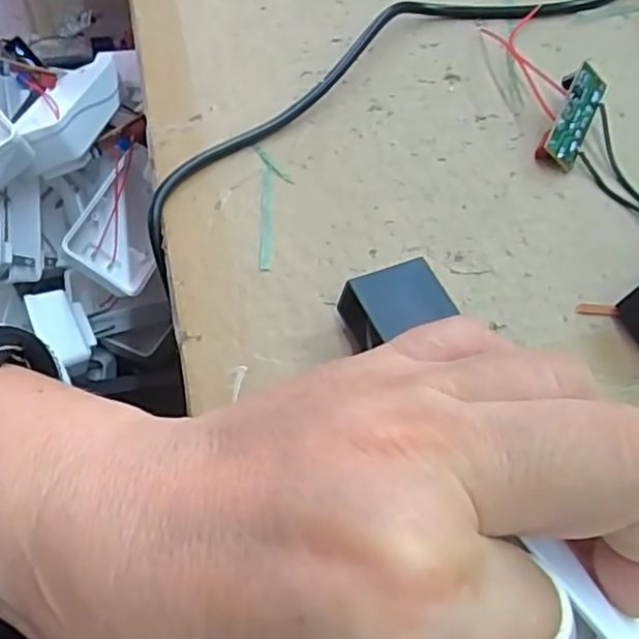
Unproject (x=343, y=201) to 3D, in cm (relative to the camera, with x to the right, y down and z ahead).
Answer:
(0.9, -4.4, 24.0)

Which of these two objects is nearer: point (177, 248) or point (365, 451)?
point (365, 451)

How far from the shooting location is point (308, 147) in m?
0.253

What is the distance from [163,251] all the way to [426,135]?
0.115m

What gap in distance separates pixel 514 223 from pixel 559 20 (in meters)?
0.127

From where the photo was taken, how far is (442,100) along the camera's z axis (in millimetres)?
273

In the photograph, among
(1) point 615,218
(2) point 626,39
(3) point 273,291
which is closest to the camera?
(3) point 273,291

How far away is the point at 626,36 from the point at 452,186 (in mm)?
133

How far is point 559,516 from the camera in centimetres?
11.0

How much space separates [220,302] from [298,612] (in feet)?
0.437

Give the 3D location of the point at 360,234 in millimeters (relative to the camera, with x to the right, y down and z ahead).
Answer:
(15, -31, 233)

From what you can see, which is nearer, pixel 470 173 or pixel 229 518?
pixel 229 518

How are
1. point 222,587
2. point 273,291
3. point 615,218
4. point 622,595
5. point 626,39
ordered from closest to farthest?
point 222,587 → point 622,595 → point 273,291 → point 615,218 → point 626,39

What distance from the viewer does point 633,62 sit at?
0.289 m

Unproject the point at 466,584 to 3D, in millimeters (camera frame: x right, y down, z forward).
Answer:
(23, 42, 101)

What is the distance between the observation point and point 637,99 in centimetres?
27.5

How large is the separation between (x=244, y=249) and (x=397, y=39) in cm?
13.2

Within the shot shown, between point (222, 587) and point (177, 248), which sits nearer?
point (222, 587)

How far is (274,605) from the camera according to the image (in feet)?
0.328

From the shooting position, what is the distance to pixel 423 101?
0.272 meters

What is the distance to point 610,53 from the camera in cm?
29.3

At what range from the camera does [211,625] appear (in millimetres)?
104

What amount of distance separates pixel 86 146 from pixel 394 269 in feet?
0.878
